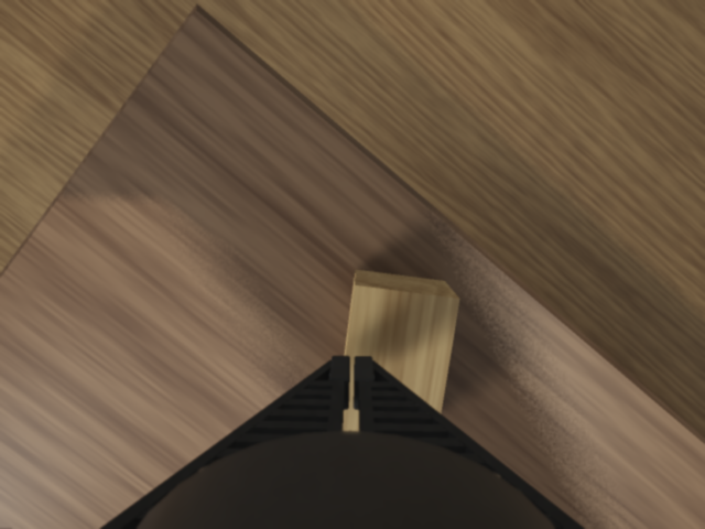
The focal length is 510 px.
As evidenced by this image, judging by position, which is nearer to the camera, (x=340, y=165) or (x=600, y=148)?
(x=340, y=165)

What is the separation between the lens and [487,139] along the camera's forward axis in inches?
39.37

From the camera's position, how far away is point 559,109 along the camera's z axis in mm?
989

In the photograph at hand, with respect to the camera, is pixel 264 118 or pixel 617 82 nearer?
pixel 264 118

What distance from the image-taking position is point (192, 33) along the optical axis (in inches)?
6.76

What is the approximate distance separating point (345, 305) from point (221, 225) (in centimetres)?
5.2

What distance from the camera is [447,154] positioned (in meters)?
1.01

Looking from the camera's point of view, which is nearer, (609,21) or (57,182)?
(609,21)

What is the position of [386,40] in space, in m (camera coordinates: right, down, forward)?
(0.064, -0.426, 0.974)

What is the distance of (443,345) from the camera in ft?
0.52

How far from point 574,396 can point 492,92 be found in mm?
902

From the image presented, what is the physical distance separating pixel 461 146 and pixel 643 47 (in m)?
0.38

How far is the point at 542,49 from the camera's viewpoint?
3.190ft

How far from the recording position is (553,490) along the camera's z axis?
0.20 metres

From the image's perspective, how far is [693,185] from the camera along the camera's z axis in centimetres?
100.8

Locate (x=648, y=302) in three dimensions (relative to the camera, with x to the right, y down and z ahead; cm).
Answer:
(60.4, 7.8, 104.6)

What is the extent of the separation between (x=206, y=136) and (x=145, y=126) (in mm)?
21
